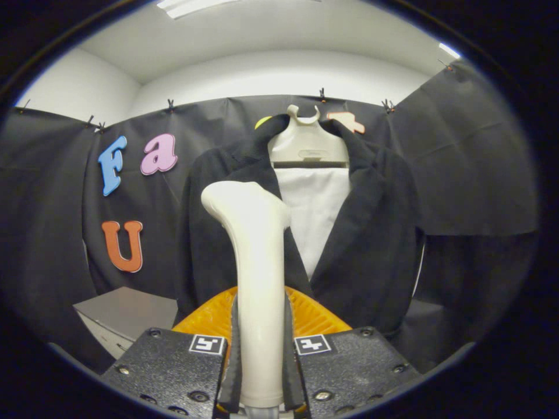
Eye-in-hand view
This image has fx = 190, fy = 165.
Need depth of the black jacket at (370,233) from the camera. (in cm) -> 24.3
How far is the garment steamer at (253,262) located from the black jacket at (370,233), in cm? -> 19.5
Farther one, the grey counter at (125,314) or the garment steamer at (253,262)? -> grey counter
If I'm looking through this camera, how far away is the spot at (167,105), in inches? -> 27.9
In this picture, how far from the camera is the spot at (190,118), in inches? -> 27.2
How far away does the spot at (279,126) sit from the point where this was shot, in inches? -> 11.5
